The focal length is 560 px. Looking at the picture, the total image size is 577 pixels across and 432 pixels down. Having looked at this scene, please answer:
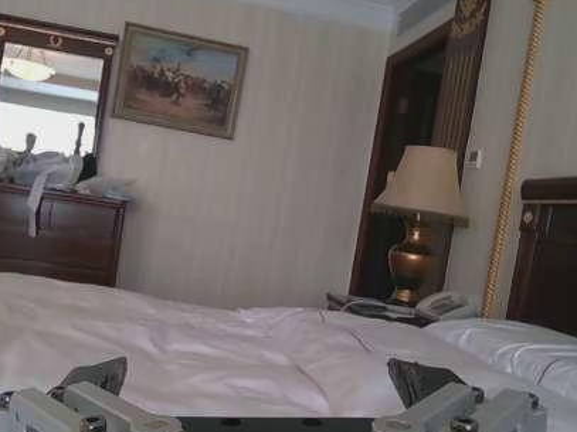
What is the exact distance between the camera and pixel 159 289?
3.610m

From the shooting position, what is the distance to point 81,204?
3.008 meters

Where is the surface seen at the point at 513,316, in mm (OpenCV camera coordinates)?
(826, 375, 2121)

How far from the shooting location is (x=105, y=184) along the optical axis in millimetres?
3109

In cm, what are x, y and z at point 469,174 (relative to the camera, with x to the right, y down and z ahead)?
(83.8, -18.8, 269.5)

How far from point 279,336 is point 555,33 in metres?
1.730

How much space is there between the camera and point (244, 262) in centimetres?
375.0

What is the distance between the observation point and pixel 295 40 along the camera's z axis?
12.446 ft

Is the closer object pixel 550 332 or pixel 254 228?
pixel 550 332

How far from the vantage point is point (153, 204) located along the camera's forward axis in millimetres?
3593

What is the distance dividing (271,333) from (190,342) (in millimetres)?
291

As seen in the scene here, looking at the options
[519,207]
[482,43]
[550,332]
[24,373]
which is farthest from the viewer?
[482,43]

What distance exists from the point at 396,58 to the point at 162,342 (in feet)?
10.064

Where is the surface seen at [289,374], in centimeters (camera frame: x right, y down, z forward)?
(0.1, 29.0, 100.3)

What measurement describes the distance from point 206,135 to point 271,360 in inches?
105.41

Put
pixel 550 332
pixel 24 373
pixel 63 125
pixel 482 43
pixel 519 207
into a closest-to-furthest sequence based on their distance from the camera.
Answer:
pixel 24 373 < pixel 550 332 < pixel 519 207 < pixel 482 43 < pixel 63 125

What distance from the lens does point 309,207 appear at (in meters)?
3.852

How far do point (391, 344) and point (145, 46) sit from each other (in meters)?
2.888

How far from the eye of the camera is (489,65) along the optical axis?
2701 mm

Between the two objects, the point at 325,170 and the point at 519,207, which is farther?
the point at 325,170

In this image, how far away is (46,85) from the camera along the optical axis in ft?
11.028

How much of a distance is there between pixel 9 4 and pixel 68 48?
45.8cm

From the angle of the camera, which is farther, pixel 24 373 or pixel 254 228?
pixel 254 228
